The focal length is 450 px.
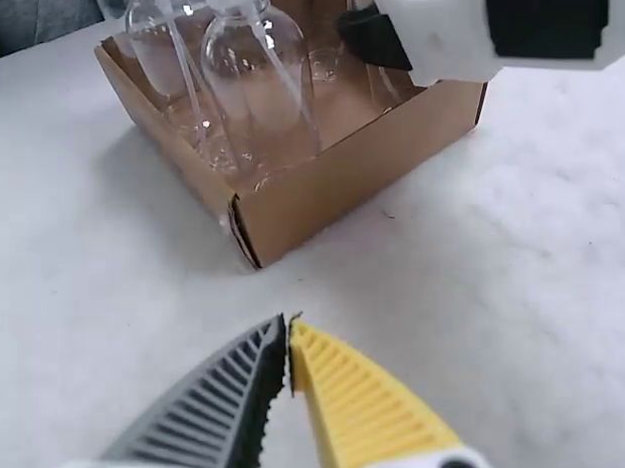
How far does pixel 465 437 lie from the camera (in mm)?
167

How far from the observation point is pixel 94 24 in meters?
0.40

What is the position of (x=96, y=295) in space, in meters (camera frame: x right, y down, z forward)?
(-0.107, 0.031, 0.226)

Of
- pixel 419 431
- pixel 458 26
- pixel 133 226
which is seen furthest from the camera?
pixel 133 226

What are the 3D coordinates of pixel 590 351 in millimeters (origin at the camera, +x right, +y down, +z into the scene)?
(111, 47, 180)

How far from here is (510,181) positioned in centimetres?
23.5

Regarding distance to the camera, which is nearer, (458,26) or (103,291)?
(458,26)

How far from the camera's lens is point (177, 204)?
0.26m

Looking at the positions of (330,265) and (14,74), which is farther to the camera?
(14,74)

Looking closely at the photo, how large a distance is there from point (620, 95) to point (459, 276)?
0.524 feet

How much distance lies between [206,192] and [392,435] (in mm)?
159

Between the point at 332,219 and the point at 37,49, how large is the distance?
1.045 ft

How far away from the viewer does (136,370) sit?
20.0 cm

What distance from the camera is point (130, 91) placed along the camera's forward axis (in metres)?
0.24

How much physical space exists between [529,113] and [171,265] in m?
0.22

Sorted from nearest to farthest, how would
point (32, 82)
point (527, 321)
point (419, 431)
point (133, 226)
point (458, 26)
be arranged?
point (419, 431) < point (458, 26) < point (527, 321) < point (133, 226) < point (32, 82)

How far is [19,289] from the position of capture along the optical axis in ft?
0.77

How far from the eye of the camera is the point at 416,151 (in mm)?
235

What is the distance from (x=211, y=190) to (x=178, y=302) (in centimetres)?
5.7

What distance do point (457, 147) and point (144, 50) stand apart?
16.7 cm

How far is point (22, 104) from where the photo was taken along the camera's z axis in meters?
0.34

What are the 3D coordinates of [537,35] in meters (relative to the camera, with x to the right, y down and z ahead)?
(0.066, -0.058, 0.134)

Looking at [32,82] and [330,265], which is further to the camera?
[32,82]
